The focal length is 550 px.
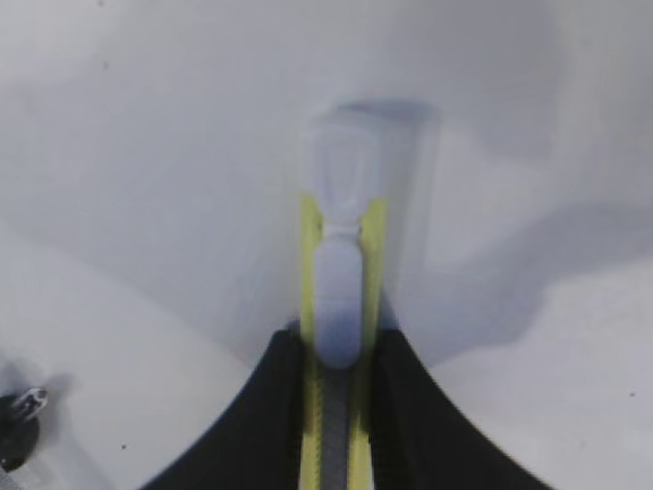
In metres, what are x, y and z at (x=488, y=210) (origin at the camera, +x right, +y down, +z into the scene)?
(0.030, -0.006, 0.102)

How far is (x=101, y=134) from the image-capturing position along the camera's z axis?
104 millimetres

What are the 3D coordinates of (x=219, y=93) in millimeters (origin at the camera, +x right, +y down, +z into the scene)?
(-19, -27, 98)

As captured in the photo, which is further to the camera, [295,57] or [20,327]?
[20,327]

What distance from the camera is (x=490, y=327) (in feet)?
0.37

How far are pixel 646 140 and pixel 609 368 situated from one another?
1.92 inches

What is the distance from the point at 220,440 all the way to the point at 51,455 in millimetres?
91

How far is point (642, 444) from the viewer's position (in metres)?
0.12

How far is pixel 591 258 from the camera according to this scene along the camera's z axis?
0.10m

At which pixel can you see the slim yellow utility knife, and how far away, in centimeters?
[340,320], 10.5 centimeters

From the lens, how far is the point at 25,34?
0.10 metres

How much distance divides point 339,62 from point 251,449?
6.2 centimetres

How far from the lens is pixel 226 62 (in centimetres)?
9.5

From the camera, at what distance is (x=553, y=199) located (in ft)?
0.33

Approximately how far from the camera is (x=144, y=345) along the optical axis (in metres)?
0.13

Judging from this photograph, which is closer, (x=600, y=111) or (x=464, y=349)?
(x=600, y=111)

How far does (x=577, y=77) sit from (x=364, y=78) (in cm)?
3.5

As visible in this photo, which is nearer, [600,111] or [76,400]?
[600,111]
